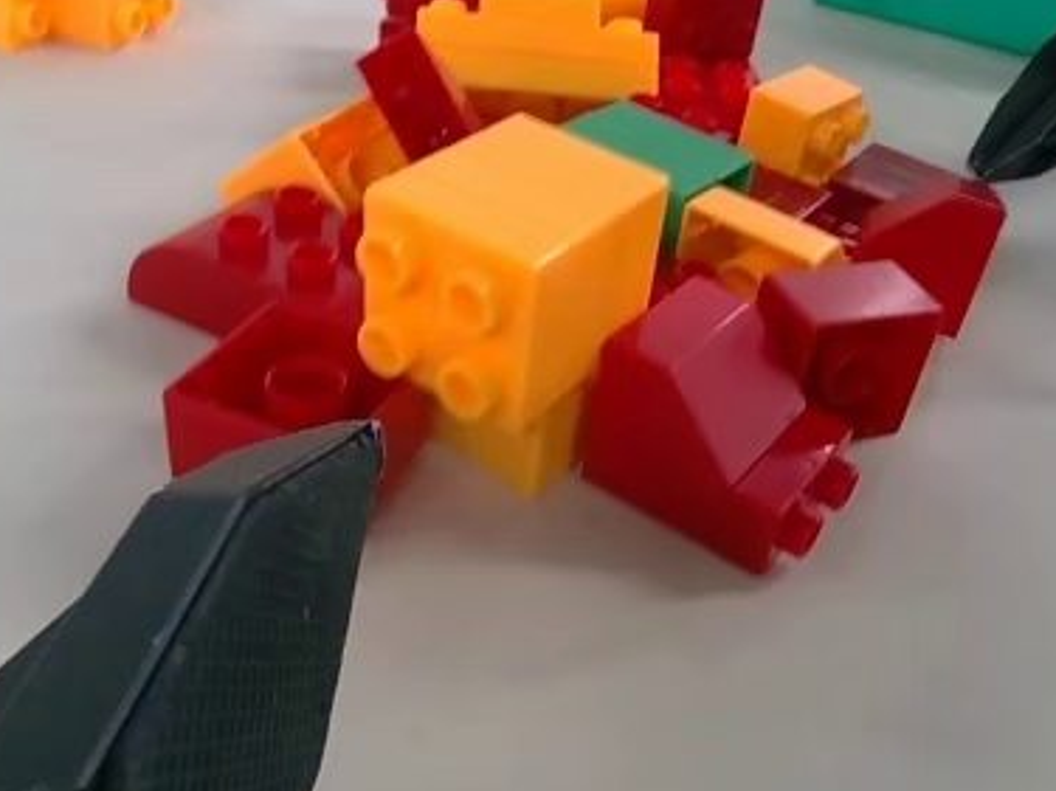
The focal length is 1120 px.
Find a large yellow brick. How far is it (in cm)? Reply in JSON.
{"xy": [505, 271], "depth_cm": 16.4}
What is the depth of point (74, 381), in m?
0.202
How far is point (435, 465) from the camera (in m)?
0.202
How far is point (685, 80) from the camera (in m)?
0.307
